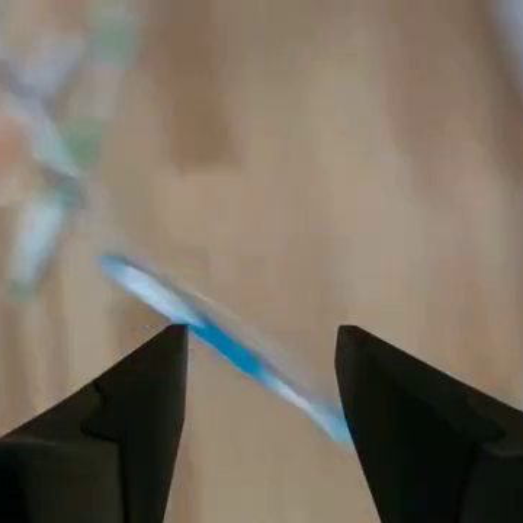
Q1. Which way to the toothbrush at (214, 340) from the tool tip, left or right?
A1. Going by the photo, left.

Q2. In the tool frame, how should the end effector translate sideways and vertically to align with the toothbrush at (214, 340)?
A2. Go 0.013 meters left and 0.080 meters down.

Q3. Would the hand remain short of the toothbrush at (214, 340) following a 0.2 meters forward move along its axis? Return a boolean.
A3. false

